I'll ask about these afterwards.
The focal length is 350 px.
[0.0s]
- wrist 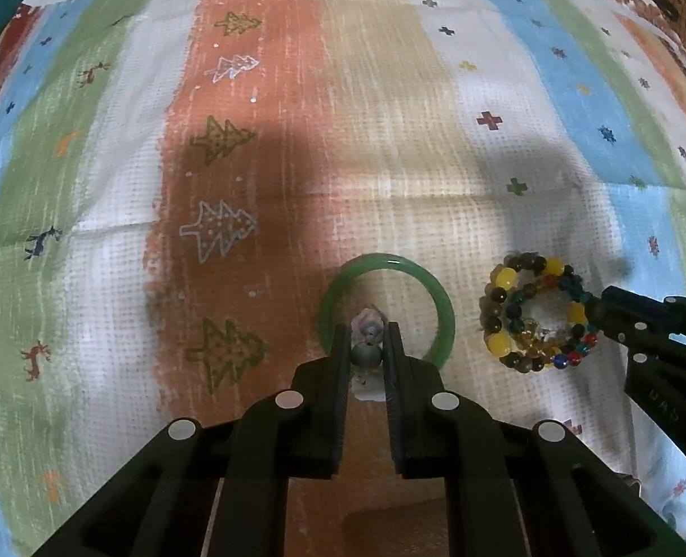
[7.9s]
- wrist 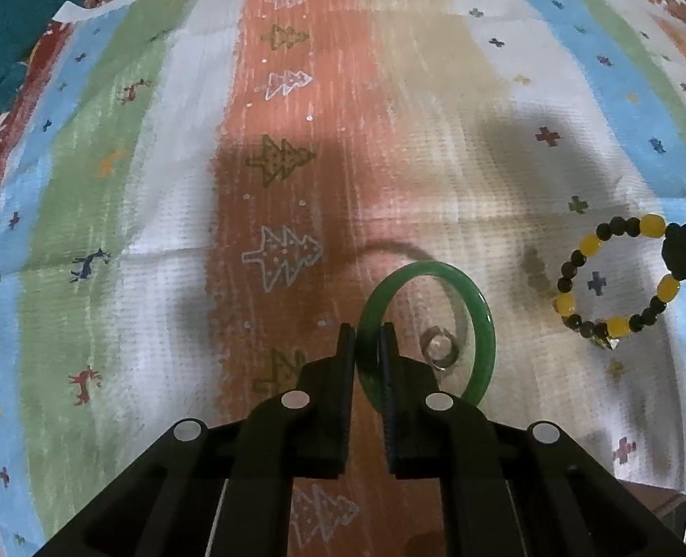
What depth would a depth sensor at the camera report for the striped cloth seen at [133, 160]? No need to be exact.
around 0.21 metres
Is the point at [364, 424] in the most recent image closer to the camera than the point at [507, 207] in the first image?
yep
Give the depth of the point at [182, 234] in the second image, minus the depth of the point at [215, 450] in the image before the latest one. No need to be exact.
0.12 metres
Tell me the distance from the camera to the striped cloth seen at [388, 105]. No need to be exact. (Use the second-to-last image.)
around 0.22 metres
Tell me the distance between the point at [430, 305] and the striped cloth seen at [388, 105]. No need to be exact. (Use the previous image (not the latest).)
around 0.14 metres
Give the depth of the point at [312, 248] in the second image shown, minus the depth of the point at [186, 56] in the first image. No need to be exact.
-0.03 metres
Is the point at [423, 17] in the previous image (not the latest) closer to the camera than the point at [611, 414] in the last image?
nope
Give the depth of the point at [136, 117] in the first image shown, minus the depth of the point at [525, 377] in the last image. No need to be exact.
0.03 metres
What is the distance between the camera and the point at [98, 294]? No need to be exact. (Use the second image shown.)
around 0.18 metres
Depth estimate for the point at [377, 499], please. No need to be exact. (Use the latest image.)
around 0.15 metres
